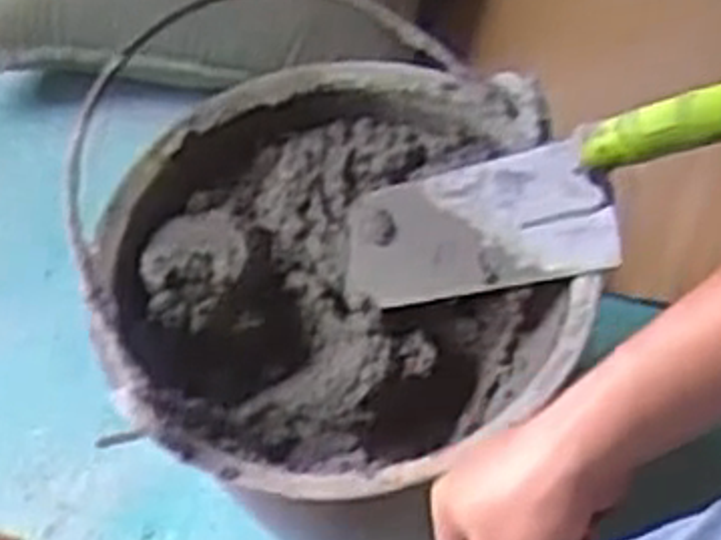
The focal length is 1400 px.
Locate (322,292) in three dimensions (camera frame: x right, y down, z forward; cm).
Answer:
(-2.5, 1.5, 92.7)

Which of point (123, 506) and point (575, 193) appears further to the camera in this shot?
point (123, 506)

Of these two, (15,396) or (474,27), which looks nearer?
(15,396)

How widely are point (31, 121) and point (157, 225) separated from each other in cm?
40.3

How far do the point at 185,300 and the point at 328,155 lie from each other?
0.143 m

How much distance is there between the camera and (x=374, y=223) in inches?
36.38

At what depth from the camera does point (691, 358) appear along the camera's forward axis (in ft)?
1.928

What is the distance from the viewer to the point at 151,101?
1292 millimetres

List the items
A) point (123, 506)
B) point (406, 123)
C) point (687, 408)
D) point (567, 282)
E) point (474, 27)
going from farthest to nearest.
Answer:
point (474, 27), point (123, 506), point (406, 123), point (567, 282), point (687, 408)

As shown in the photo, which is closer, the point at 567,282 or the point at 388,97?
the point at 567,282

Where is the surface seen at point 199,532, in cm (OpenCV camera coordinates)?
(-12.0, 19.7, 104.4)

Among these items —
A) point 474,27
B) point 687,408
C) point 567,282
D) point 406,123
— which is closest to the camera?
point 687,408

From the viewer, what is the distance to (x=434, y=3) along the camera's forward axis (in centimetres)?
129.6

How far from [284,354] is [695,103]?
31.3 cm

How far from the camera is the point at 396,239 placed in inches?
35.95

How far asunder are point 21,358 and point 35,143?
0.210 metres

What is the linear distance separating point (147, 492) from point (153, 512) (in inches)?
0.67

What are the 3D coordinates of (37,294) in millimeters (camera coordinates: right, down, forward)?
(-274, 21, 1208)

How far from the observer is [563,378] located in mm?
815

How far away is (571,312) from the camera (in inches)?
33.36

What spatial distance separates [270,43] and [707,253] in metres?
0.410

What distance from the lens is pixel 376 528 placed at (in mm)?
1007

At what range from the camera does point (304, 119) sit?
958 mm
